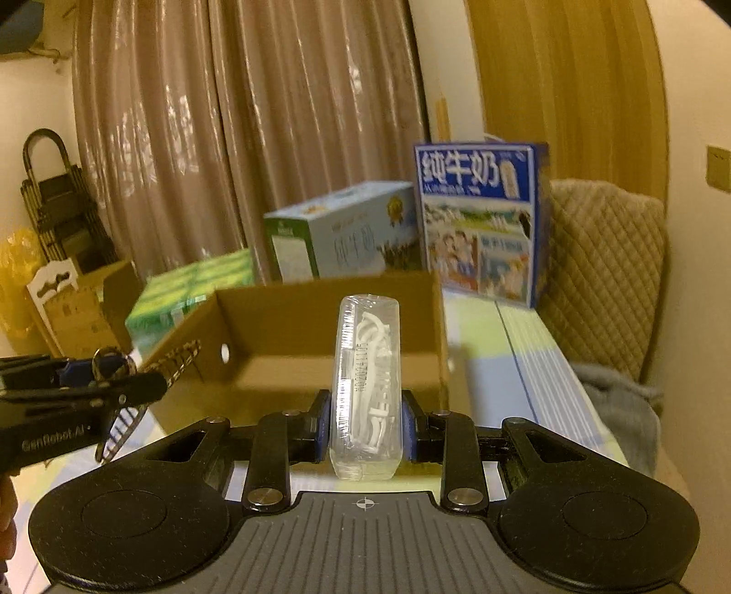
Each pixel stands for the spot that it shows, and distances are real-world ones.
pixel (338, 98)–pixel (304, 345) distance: 117.9 cm.
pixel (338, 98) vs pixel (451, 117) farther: Pixel (338, 98).
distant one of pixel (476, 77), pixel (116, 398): Pixel (476, 77).
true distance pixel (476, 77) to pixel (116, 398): 70.8 cm.
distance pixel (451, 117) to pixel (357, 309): 87.3 cm.
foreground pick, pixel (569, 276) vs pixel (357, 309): Pixel (357, 309).
